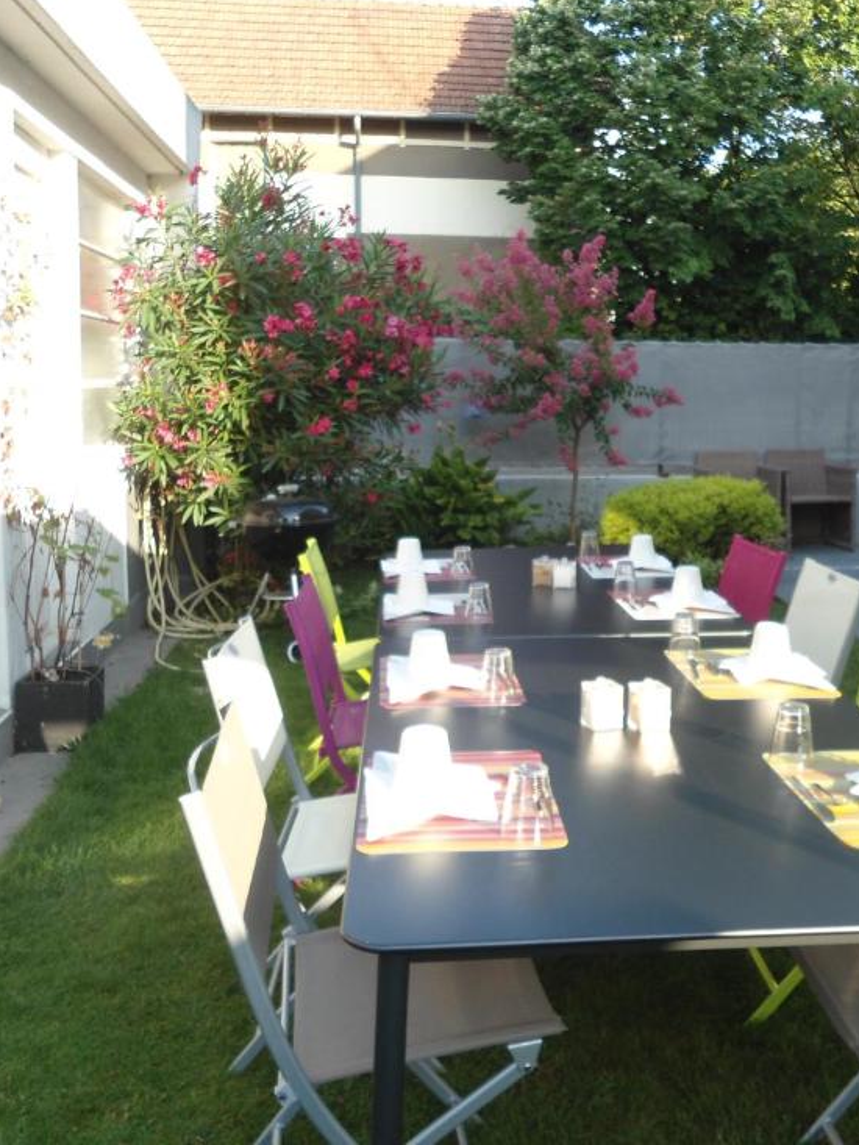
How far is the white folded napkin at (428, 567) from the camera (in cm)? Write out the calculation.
Opposite edges: (380, 568), (452, 568)
True span ≈ 27.7 cm
Apparent span = 452 − 380 = 72 px
Focal length ≈ 1360 px
Depth = focal length × true span / apparent span = 1360 × 27.7 / 72 = 523.2 cm
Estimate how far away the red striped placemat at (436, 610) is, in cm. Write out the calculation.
Opposite edges: (380, 610), (490, 608)
True span ≈ 35.3 cm
Apparent span = √((490 − 380)² + (610 − 608)²) = 110 px
Depth = focal length × true span / apparent span = 1360 × 35.3 / 110 = 436.4 cm
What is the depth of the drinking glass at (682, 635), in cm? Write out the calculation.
Opposite edges: (688, 609), (683, 660)
True span ≈ 14.0 cm
Apparent span = √((688 − 683)² + (660 − 609)²) = 51 px
Depth = focal length × true span / apparent span = 1360 × 14.0 / 51 = 373.3 cm
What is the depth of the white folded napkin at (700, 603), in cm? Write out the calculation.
Opposite edges: (649, 603), (728, 603)
True span ≈ 26.4 cm
Apparent span = 728 − 649 = 79 px
Depth = focal length × true span / apparent span = 1360 × 26.4 / 79 = 454.5 cm
